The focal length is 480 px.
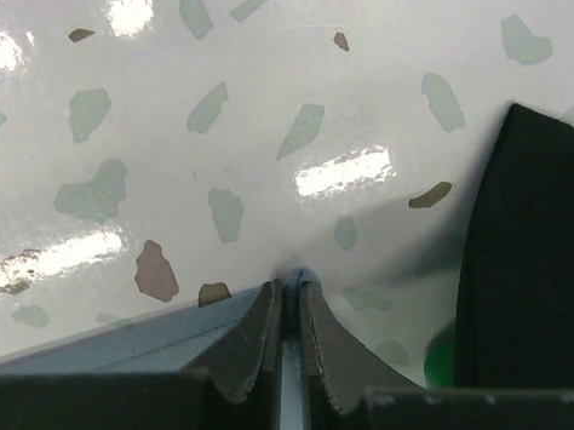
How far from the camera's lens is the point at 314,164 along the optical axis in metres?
0.139

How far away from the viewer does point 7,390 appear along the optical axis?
0.109ft

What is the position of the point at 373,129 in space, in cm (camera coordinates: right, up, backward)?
(2.5, 2.5, -13.8)

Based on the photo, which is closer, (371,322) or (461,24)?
(461,24)

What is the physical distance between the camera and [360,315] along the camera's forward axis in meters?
0.161

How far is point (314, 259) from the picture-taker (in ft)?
0.494

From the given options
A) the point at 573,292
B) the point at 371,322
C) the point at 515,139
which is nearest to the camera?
the point at 573,292

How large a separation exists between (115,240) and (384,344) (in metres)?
0.097

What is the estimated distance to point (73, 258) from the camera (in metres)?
0.139

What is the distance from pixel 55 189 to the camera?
0.429ft

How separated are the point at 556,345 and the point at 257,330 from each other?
0.228 ft

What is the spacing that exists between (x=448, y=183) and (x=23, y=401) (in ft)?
0.446

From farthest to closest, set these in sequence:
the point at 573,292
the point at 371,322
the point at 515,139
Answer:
the point at 371,322, the point at 515,139, the point at 573,292

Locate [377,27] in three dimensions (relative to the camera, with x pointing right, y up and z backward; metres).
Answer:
(0.024, 0.050, -0.128)

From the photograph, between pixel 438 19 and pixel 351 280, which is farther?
pixel 351 280

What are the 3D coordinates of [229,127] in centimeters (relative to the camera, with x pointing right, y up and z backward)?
(-1.6, 2.4, -13.2)

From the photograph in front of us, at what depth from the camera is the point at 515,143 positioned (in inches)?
5.50

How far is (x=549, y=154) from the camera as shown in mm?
139

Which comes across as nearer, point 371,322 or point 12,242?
point 12,242

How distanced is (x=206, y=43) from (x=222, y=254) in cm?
6.0

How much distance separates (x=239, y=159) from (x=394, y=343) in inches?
3.41

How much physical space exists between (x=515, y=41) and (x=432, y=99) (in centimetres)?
2.8

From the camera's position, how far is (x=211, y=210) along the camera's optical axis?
13.9cm
